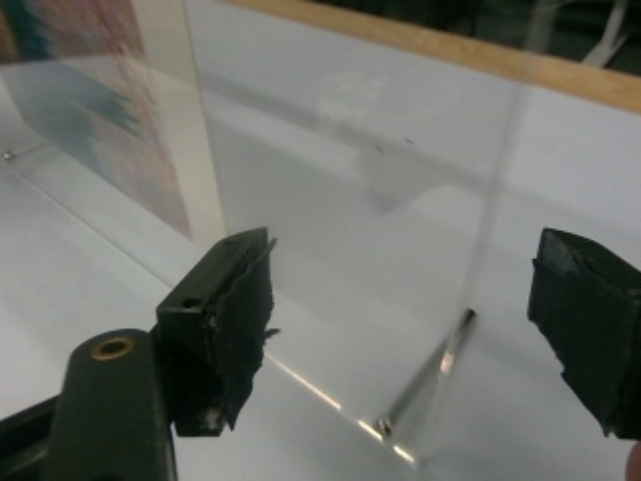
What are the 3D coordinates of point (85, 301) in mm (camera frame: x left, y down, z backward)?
(123, 32, -239)

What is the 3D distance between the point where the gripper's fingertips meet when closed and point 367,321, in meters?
0.098

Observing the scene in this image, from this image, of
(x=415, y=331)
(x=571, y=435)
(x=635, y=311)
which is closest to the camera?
(x=635, y=311)

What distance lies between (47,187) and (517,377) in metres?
0.311

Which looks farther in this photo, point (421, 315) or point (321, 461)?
point (421, 315)

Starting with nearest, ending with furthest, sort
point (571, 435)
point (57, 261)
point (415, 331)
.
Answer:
point (571, 435) < point (415, 331) < point (57, 261)

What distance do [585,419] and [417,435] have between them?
67mm

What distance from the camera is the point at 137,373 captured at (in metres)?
0.065

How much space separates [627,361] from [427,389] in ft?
0.394

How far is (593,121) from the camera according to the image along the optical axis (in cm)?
26.8

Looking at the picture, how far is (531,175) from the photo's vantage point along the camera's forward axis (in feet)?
0.807

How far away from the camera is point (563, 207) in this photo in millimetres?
228

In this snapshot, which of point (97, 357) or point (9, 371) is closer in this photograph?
point (97, 357)

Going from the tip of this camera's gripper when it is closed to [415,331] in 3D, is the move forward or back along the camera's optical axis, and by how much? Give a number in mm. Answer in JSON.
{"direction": "forward", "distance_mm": 87}

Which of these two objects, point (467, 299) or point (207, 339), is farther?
point (467, 299)

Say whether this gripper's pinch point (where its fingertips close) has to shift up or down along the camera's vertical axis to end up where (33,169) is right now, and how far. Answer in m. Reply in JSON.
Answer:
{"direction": "up", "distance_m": 0.059}

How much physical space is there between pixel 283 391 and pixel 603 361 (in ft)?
0.464

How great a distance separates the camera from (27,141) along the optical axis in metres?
0.348

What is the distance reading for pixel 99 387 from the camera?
6.3cm

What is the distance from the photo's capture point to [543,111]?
28.1cm

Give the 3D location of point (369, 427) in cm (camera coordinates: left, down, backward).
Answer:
(-2.0, 7.6, -17.4)

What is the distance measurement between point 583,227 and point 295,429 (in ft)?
0.575

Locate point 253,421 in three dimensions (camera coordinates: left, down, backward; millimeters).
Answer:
(28, 76, -184)

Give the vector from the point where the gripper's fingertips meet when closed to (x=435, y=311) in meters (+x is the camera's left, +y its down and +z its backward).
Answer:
(-0.036, 0.025, -0.091)

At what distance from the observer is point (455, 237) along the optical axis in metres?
0.227

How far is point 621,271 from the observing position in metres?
0.077

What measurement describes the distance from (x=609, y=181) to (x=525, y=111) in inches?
3.07
